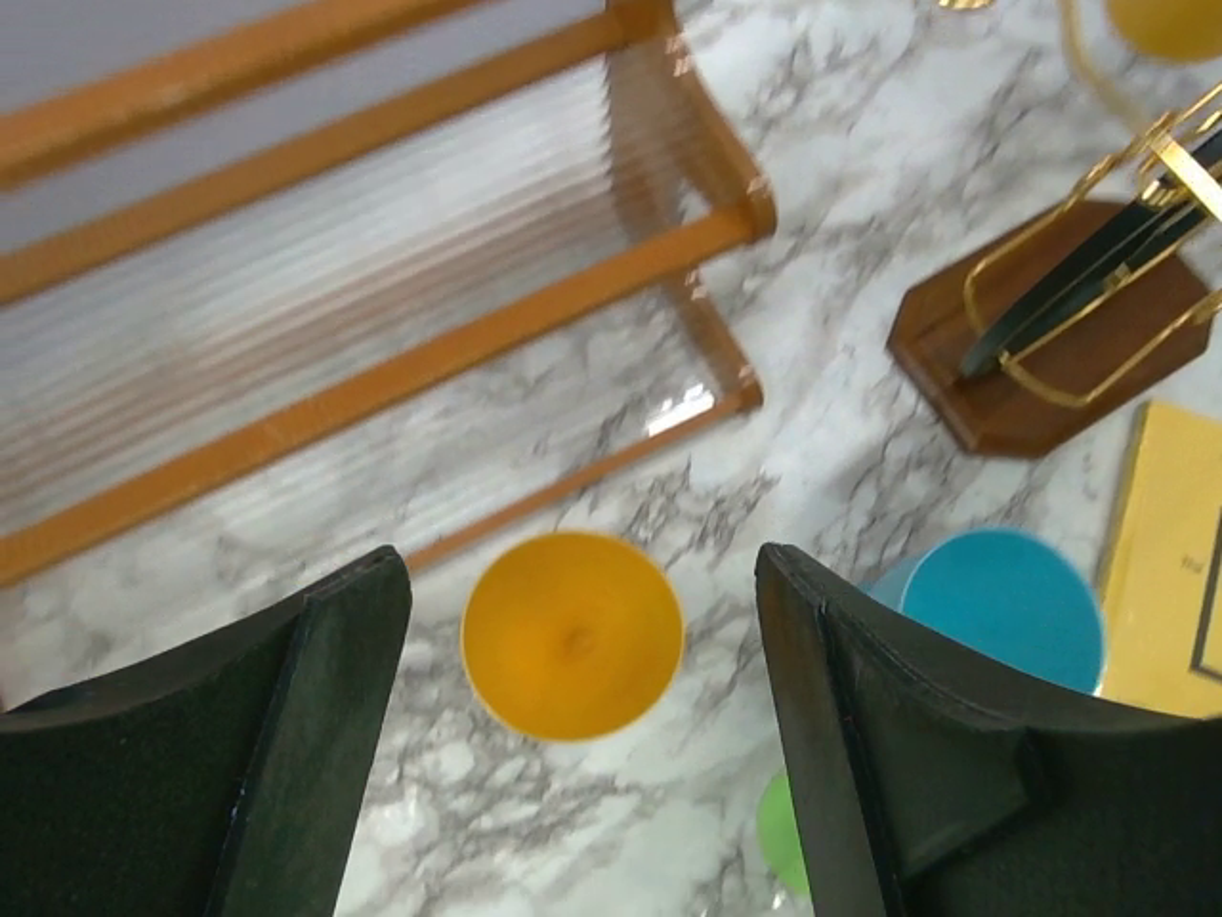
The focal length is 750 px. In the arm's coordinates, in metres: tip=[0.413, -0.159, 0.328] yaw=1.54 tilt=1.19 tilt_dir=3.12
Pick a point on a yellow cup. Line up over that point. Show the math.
Yellow cup: at (575, 619)
Where the gripper would land: (600, 648)
Gap right in the picture ~ -0.011 m
Gap up in the picture ~ 0.015 m
Picture right, in the arm's axes = (cos(yaw), sin(yaw)) = (cos(1.54), sin(1.54)) = (0.031, 1.000)
Picture up, in the arm's axes = (-sin(yaw), cos(yaw)) = (-1.000, 0.031)
Move = gap right * picture right + gap up * picture up = -0.011 * (0.031, 1.000) + 0.015 * (-1.000, 0.031) = (-0.015, -0.011) m
Target = tip + move = (0.413, -0.159) + (-0.015, -0.011) = (0.398, -0.170) m
Distance to move = sqrt((-0.015)**2 + (-0.011)**2) = 0.019 m
Lined up before moving (within 0.02 m)? 0.019 < 0.02, so yes
